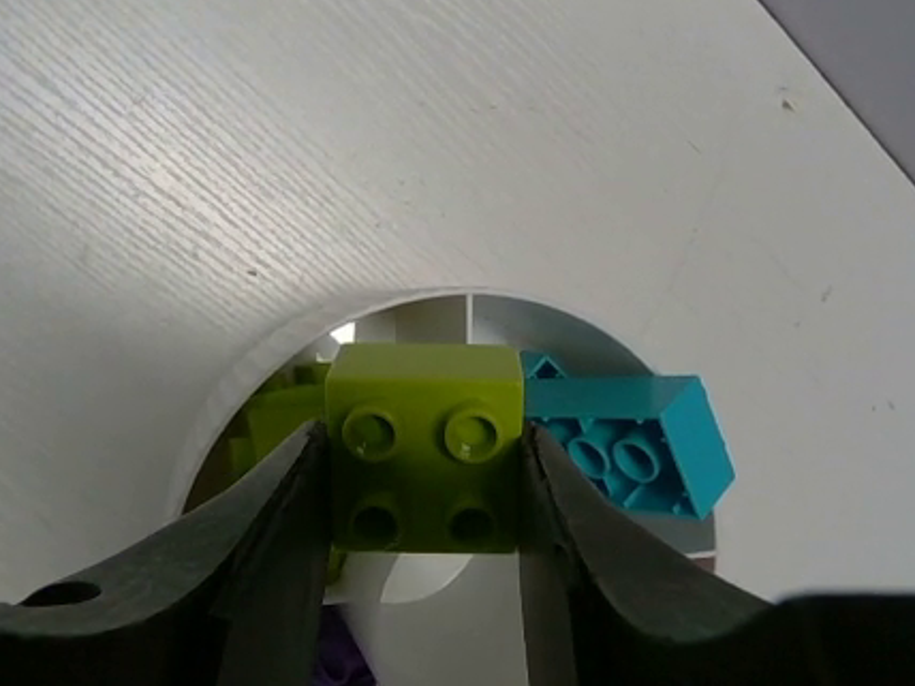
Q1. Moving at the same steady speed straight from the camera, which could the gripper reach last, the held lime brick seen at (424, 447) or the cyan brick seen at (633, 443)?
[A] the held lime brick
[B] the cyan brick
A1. B

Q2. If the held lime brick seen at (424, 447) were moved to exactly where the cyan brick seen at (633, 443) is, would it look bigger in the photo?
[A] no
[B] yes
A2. A

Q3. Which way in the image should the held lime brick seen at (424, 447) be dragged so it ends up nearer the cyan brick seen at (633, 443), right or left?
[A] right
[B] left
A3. A

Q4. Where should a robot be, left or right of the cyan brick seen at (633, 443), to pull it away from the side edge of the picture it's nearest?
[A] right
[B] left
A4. B

